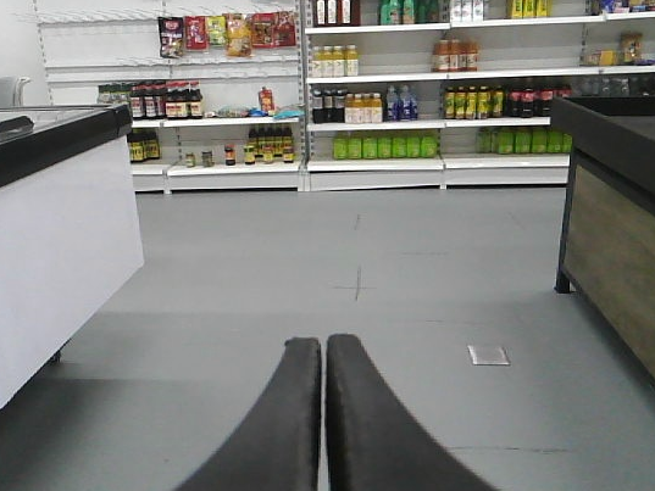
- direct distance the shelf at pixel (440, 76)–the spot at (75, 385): 284 cm
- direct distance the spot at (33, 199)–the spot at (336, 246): 180 cm
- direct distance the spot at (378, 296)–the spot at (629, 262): 96 cm
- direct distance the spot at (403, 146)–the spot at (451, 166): 37 cm
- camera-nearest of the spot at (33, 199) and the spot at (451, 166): the spot at (33, 199)
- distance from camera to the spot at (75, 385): 191 cm
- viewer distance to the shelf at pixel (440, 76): 378 cm
